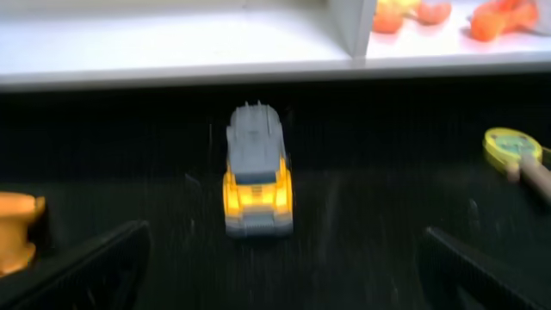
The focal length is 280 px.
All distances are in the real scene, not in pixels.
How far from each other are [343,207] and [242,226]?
0.098m

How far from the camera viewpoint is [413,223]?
9.76 inches

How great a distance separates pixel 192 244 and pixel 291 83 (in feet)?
0.633

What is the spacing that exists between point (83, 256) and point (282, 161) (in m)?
0.168

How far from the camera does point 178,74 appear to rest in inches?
11.14

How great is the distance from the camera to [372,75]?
294mm

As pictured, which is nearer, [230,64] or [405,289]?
[405,289]

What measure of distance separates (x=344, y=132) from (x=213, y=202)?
17.6 centimetres

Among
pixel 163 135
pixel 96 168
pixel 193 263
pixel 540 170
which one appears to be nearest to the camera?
pixel 193 263

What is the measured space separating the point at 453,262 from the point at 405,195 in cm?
20.8

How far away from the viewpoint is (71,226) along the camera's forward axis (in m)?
0.262

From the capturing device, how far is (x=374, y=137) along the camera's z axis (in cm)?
32.9

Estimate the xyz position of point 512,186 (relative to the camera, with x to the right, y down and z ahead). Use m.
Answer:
(0.240, 0.030, 0.272)

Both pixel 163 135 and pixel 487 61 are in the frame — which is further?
pixel 163 135

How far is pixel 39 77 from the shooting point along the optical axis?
28.2cm

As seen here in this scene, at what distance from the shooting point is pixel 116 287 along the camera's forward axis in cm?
8.6

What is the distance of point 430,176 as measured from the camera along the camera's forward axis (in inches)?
11.22

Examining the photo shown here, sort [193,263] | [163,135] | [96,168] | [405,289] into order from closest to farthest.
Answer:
[405,289]
[193,263]
[96,168]
[163,135]

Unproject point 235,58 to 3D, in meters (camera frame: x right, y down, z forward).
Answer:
(-0.034, -0.098, 0.283)

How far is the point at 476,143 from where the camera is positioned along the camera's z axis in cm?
31.5

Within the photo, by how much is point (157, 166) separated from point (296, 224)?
0.554 ft

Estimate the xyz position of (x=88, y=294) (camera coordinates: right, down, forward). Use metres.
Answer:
(-0.046, 0.035, 0.070)

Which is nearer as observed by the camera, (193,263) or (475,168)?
(193,263)
